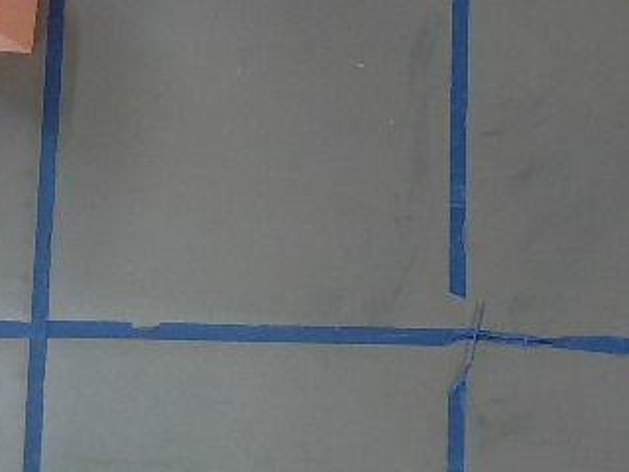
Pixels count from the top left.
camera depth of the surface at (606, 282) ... 20.9 inches
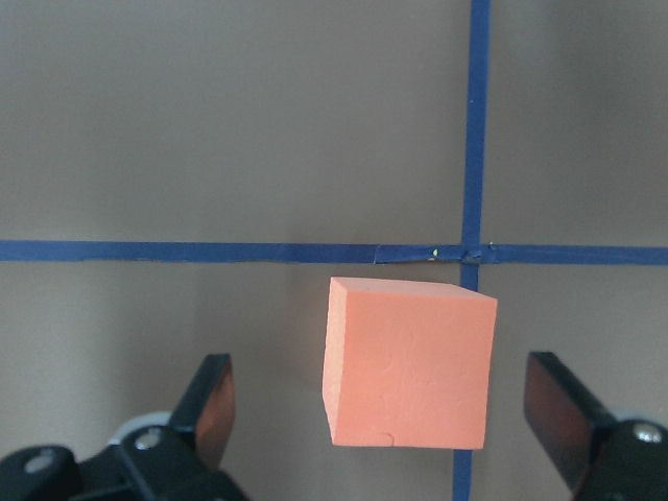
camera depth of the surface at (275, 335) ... 9.7 inches
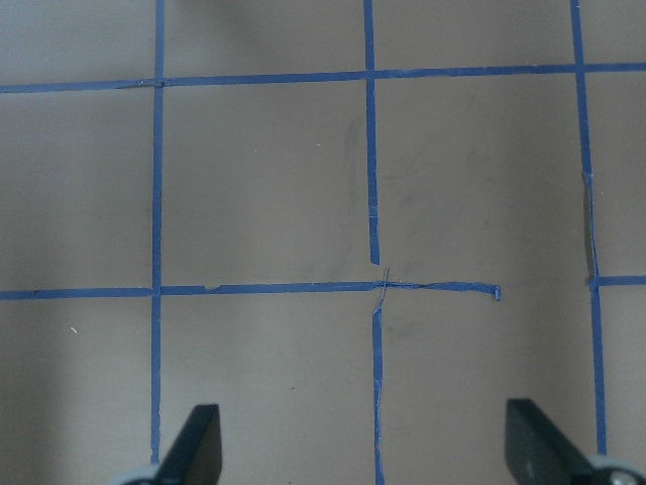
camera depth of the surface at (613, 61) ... 20.7 inches
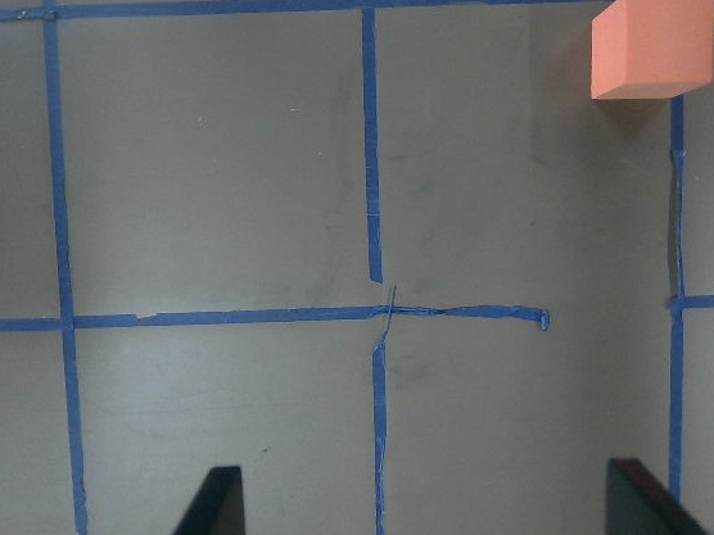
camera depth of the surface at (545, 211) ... 18.2 inches
